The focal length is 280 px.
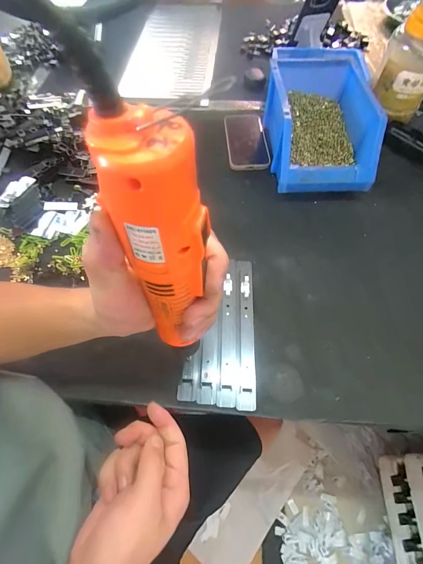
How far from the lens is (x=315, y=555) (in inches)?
31.25

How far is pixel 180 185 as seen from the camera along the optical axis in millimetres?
113

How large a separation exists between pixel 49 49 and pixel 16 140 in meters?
0.340

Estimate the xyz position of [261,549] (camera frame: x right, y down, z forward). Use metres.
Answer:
(0.148, 0.790, 0.814)

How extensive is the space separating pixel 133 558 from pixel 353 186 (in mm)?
536

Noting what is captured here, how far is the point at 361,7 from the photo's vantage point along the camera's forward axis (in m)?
0.841

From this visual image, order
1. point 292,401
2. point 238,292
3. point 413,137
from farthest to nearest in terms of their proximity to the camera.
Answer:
point 413,137 → point 238,292 → point 292,401

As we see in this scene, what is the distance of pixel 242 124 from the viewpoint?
1.874 feet

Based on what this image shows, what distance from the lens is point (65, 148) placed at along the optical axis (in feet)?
1.725

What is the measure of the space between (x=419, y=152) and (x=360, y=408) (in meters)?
0.512

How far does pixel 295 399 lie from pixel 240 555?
780 mm

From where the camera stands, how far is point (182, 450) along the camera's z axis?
0.891ft

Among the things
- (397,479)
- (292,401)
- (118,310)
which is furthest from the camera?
(397,479)

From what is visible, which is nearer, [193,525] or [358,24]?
[193,525]

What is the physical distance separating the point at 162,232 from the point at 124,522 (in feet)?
0.743

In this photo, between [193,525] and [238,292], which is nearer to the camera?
[238,292]

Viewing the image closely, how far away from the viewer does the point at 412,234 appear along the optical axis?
54.9 cm

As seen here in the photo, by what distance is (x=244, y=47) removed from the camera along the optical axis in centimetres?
72.7

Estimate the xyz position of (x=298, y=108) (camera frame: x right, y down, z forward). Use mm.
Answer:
(170, -340, 538)

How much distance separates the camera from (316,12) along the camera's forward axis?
0.630 meters

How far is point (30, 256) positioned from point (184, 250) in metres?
0.394

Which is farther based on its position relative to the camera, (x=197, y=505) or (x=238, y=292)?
(x=197, y=505)

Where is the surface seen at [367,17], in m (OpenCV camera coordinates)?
(0.458, -0.778, 0.810)
